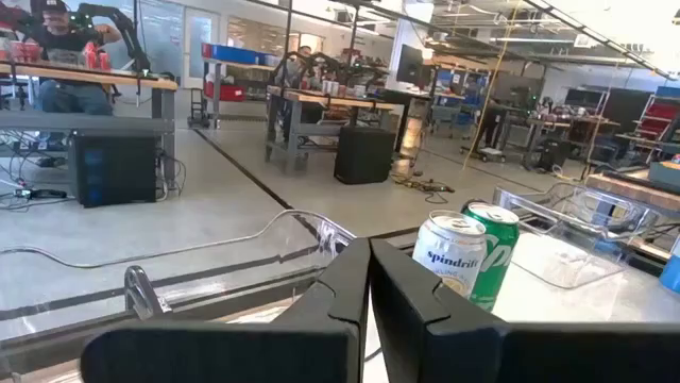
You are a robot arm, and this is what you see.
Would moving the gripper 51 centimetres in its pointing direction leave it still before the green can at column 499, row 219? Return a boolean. false
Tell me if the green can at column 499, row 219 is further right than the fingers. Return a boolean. true
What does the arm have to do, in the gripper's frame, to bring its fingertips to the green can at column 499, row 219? 16.1 centimetres right, 9.8 centimetres down, 24.7 centimetres forward
